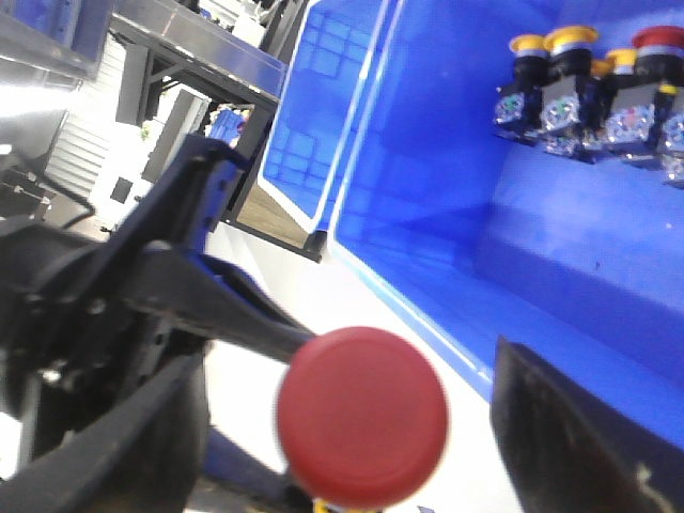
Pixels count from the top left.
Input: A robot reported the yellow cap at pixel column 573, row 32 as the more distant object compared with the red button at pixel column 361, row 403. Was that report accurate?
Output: Yes.
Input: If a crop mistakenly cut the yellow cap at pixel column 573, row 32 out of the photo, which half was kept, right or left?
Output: Left.
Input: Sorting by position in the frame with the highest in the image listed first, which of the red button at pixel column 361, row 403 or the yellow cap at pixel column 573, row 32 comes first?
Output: The yellow cap.
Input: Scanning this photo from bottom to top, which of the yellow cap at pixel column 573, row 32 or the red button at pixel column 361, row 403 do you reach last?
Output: The yellow cap.
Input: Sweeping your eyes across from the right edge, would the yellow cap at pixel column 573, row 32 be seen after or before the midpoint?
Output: Before.
